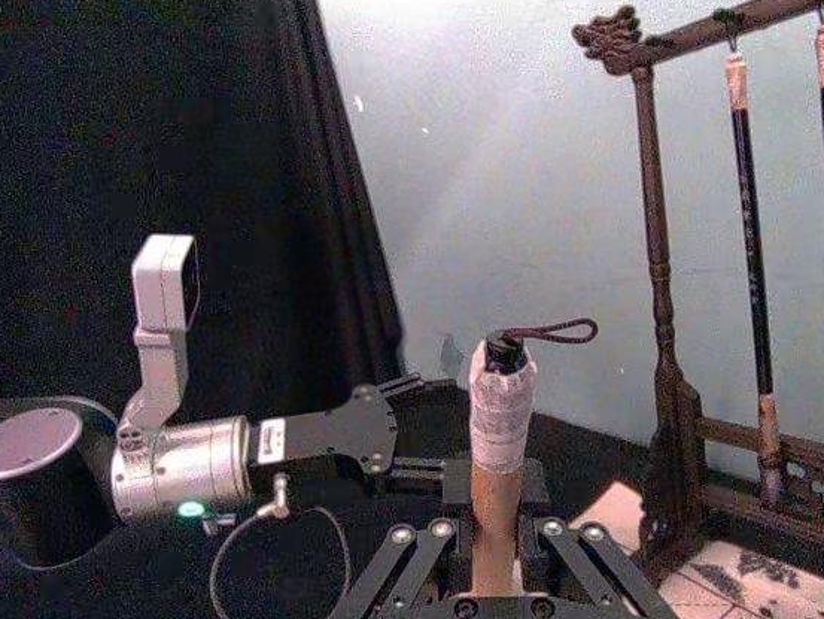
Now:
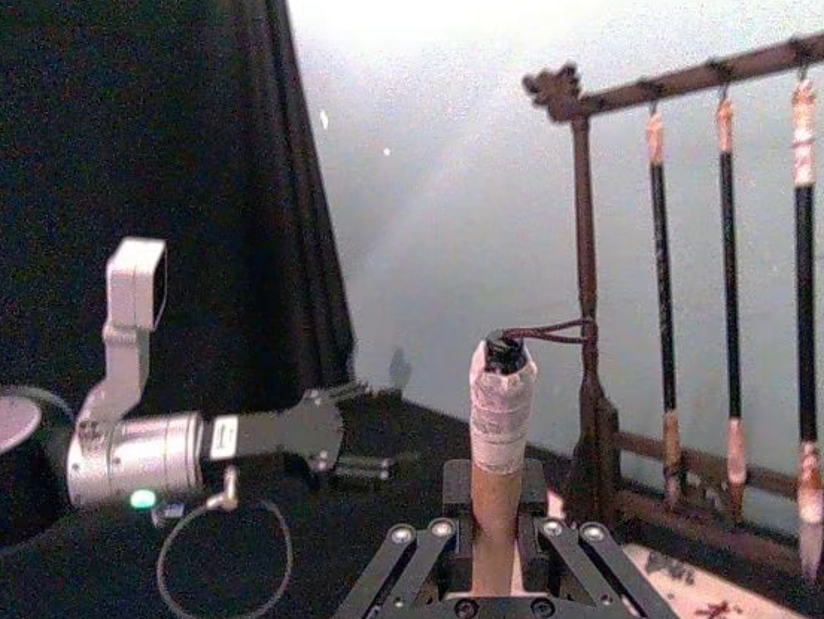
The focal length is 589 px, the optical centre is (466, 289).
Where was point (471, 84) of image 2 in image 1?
[511, 48]
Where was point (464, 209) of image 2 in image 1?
[510, 185]
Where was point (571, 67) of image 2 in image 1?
[628, 10]
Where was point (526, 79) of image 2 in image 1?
[576, 32]
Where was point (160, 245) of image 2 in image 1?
[187, 241]
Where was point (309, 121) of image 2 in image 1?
[343, 107]
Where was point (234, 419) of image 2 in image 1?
[281, 422]
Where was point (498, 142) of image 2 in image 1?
[544, 109]
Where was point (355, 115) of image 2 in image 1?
[390, 95]
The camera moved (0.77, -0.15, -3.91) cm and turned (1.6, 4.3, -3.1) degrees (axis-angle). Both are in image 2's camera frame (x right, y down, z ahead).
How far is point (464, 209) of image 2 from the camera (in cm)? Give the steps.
Match in image 1: (510, 185)
Lens distortion: small
Corrected for the turn = (510, 185) rotated by (-1.6, -4.3, 3.1) degrees = (471, 203)
Parallax in x = 471 − 464 = 7 px, too small to triangulate
Depth ≈ 71.9 cm
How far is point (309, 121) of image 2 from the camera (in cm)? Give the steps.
Match in image 1: (343, 107)
Lens distortion: small
Corrected for the turn = (343, 107) rotated by (-1.6, -4.3, 3.1) degrees = (307, 114)
Parallax in y = 114 − 121 = -7 px, too small to triangulate
Depth ≈ 98.8 cm
